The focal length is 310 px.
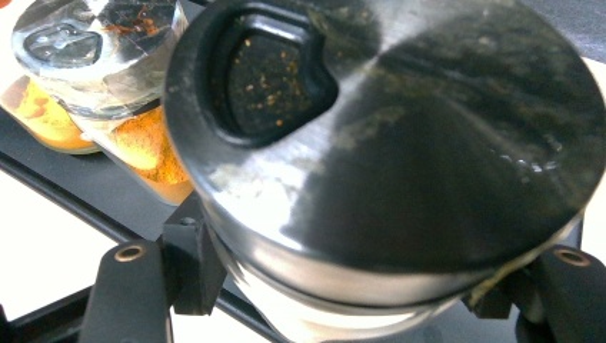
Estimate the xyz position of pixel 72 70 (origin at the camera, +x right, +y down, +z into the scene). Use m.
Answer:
(-0.072, -0.032, 0.097)

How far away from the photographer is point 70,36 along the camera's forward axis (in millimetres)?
102

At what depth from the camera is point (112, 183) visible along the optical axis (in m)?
0.195

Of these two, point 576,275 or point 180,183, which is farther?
point 180,183

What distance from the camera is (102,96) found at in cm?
10.3

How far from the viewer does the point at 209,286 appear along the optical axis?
0.080m

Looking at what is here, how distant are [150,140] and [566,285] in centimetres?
13.9

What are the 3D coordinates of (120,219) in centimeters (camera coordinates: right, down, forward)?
(-10.9, 2.8, 18.5)

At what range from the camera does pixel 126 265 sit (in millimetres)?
65

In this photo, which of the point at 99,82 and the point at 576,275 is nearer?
the point at 576,275

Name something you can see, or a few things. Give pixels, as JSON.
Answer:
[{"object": "shiny silver lid", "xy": [400, 143]}]

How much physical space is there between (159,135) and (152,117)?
0.042ft

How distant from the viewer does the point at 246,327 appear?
169mm

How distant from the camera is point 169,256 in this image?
7.6 cm

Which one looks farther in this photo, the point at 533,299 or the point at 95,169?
the point at 95,169

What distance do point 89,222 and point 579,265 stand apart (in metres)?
0.223

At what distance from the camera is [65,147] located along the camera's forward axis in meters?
0.190
